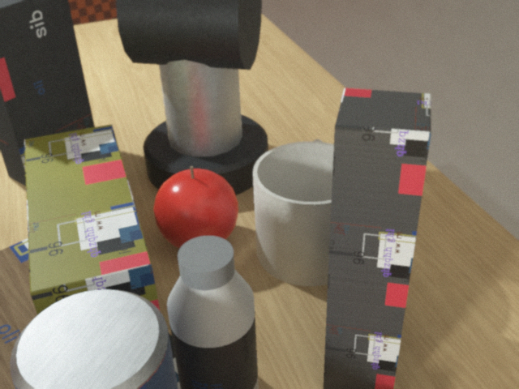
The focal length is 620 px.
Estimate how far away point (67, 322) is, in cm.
30.4
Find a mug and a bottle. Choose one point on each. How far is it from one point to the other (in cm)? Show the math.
Mug: pixel (293, 222), depth ≈ 44.4 cm
Bottle: pixel (212, 318), depth ≈ 33.4 cm
Offset in the image plane ≈ 6.8 cm
Depth offset = 44.4 − 33.4 = 11.0 cm
Straight-line distance = √(offset in the image plane² + depth offset²) = √(6.8² + 11.0²) = 12.9 cm
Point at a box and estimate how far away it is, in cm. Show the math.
Pixel: (373, 232)
Edges: (330, 238), (414, 242)
Span in pixels = √((414 − 330)² + (242 − 238)²) = 84 px
Real span ≈ 4.3 cm
Depth = focal length × real span ÷ span in pixels = 620 × 4.3 ÷ 84 = 31.7 cm
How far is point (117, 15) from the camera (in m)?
0.495
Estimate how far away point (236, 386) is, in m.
0.367
